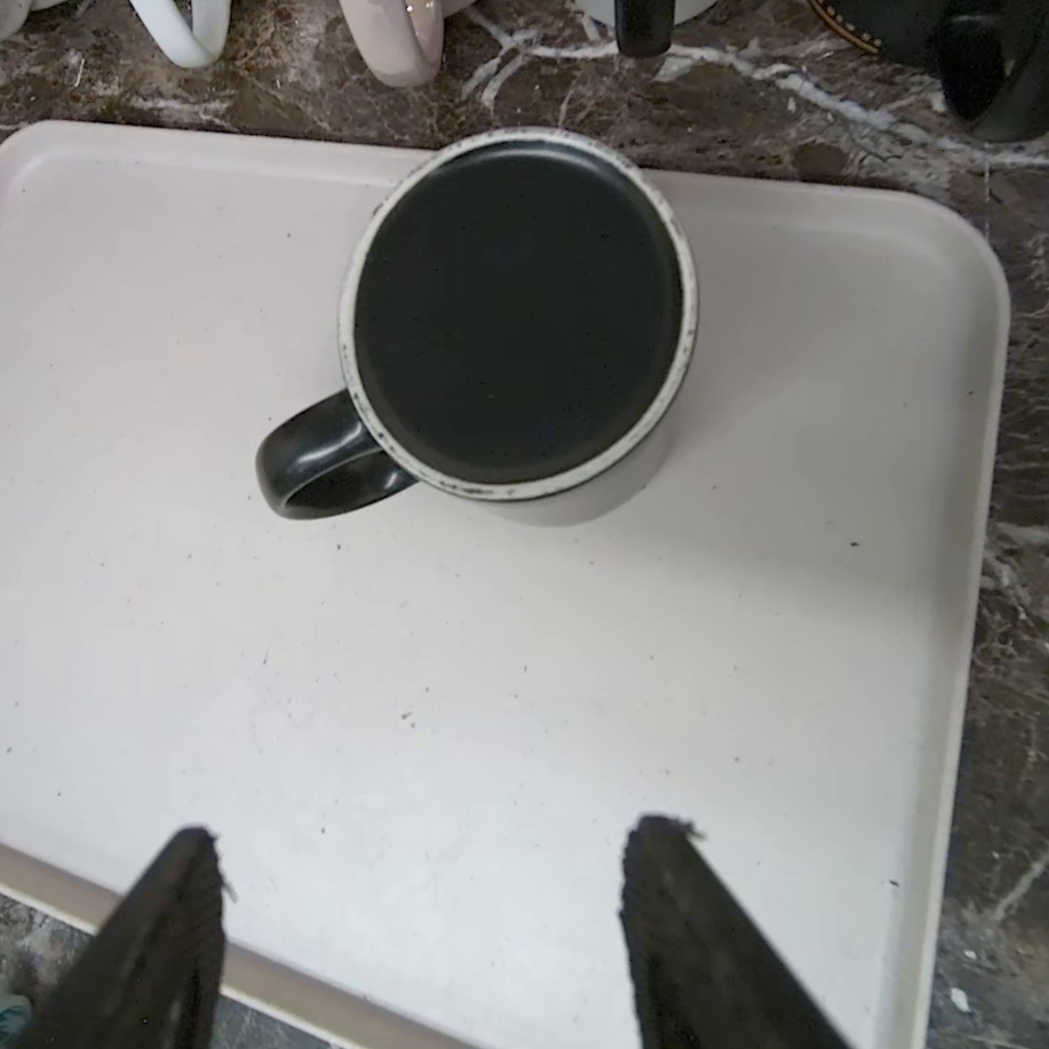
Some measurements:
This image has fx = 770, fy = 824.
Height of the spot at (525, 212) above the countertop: 9.8 centimeters
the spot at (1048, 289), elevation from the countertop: 0.0 centimeters
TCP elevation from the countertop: 16.0 centimeters
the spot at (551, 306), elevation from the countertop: 9.7 centimeters
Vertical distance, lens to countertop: 25.9 centimeters
